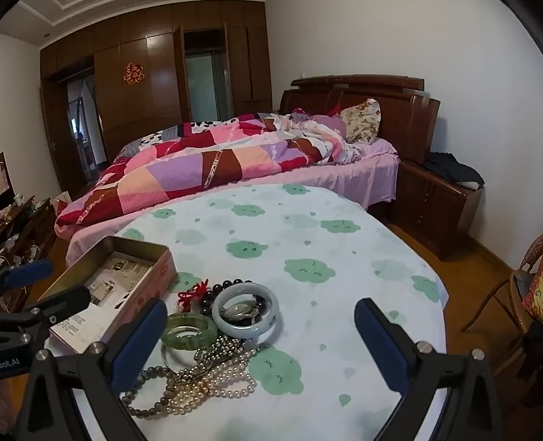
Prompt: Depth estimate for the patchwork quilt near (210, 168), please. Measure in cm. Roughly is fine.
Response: Around 95 centimetres.

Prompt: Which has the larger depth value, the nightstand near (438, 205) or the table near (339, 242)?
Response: The nightstand.

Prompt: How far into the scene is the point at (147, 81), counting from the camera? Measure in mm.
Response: Around 2367 millimetres.

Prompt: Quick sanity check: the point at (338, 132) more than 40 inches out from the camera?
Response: Yep.

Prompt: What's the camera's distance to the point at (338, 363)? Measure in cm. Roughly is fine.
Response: Around 18 centimetres.

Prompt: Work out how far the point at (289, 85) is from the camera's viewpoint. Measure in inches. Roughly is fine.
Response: Around 109 inches.

